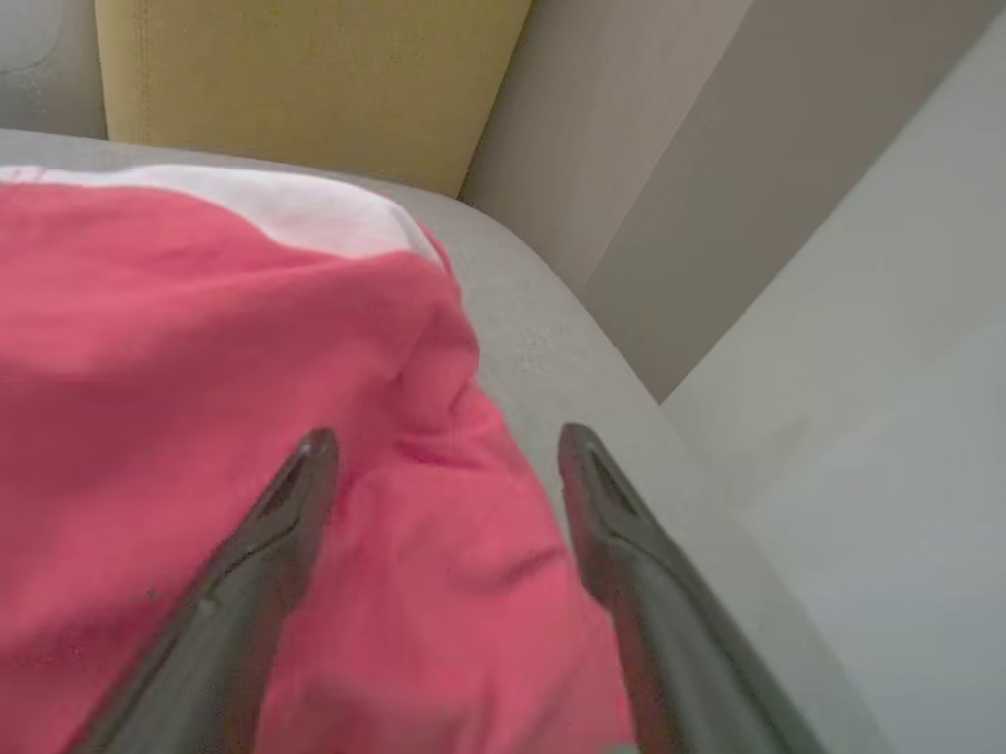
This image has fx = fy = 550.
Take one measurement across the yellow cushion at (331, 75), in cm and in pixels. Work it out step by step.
Real span ≈ 31.1 cm
Endpoints: (102, 75), (501, 75)
Span in pixels = 501 - 102 = 399 px
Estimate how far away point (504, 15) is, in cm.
41.6
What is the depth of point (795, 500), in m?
0.529
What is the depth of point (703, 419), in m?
0.613
